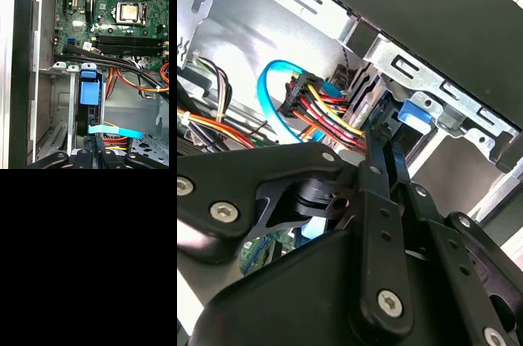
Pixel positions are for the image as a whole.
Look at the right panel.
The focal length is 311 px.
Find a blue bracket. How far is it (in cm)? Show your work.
Location: (415, 115)
Endpoints: (401, 108), (431, 126)
Size in pixels = √((431 - 401)² + (126 - 108)²) = 35 px
Physical size ≈ 1.7 cm
Depth = focal length · physical size / size in pixels = 311 · 1.7 / 35 = 15.1 cm
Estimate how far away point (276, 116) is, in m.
0.15
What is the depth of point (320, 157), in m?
0.11
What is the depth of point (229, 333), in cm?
5.2
